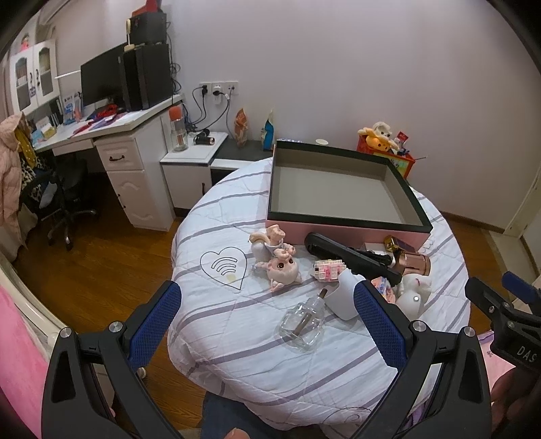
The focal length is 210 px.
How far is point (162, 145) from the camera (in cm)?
101.7
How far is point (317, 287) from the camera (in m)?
0.26
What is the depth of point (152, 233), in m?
1.23
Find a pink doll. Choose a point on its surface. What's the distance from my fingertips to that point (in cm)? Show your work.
Where the fingertips would meet: at (265, 276), depth ≈ 13.1 cm
Pink doll: at (282, 268), depth ≈ 24.7 cm
Forward = object depth − fingertip depth = 24.7 − 13.1 = 11.6 cm
Right of the fingertips ≈ 2.1 cm
Down from the fingertips ≈ 2.2 cm
Straight-line distance = √(forward² + right² + down²) = √(11.6² + 2.1² + 2.2²) = 12.0 cm
